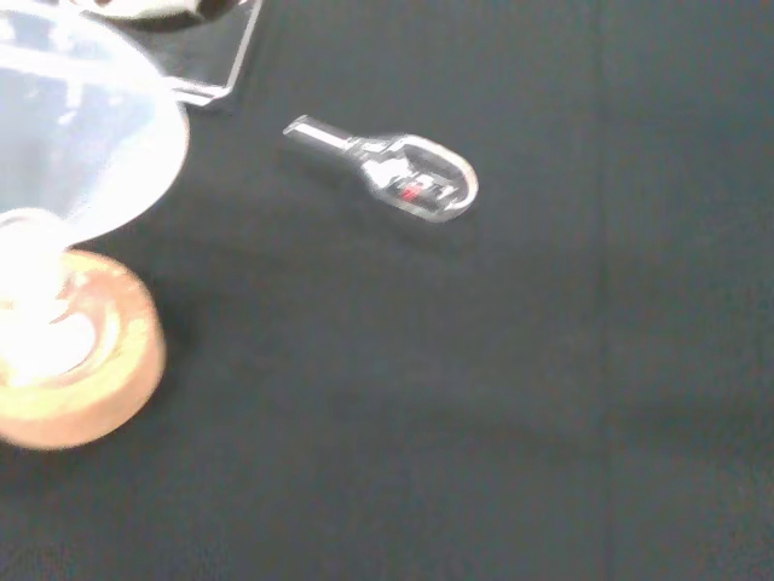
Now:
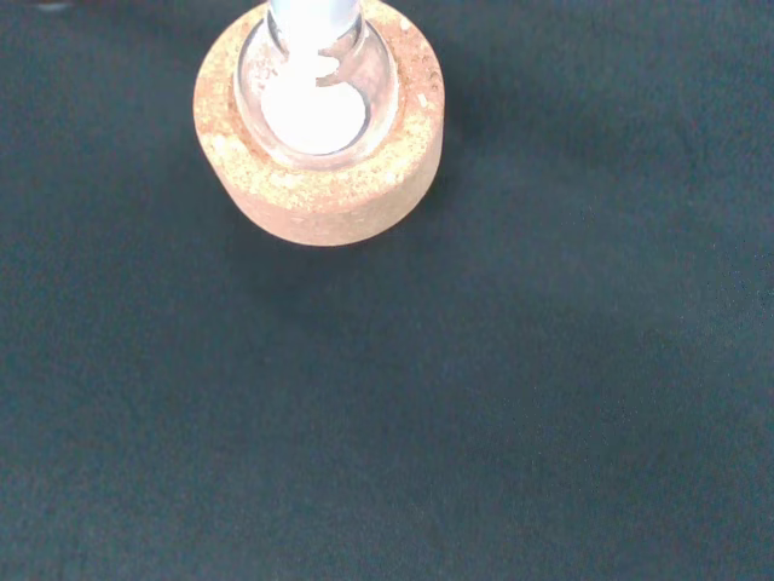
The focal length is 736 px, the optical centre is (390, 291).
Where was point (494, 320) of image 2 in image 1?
[211, 484]
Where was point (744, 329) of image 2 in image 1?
[395, 462]
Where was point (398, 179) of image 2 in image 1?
[119, 385]
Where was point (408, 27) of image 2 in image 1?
[120, 274]
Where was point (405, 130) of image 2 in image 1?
[124, 347]
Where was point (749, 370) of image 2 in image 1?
[401, 491]
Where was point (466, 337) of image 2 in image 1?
[189, 501]
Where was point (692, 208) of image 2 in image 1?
[352, 379]
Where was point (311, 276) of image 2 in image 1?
[54, 472]
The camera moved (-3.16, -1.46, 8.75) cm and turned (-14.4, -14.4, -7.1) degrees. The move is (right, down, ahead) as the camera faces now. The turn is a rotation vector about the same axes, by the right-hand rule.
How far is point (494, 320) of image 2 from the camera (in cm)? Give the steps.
Same point in image 1: (211, 484)
Lens distortion: small
With the camera's turn undone = (211, 484) rotated by (14.4, 14.4, 7.1) degrees = (392, 281)
Shift in x = 392 - 494 = -102 px
Pixels from centre = 392 - 390 = 2 px
Depth = (focal length * move right - pixels from centre * move ahead) / shift = (736 * (-3.16) - 2 * 8.75) / (-102) = (-2325.76 - 17.5) / (-102) = -2343.26 / (-102) = 23.0 cm
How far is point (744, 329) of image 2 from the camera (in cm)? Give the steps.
Same point in image 1: (395, 462)
Lens distortion: small
With the camera's turn undone = (395, 462) rotated by (14.4, 14.4, 7.1) degrees = (572, 287)
Shift in x = 572 - 744 = -172 px
Pixels from centre = 572 - 390 = 182 px
Depth = (focal length * move right - pixels from centre * move ahead) / shift = (736 * (-3.16) - 182 * 8.75) / (-172) = (-2325.76 - 1592.5) / (-172) = -3918.26 / (-172) = 22.8 cm
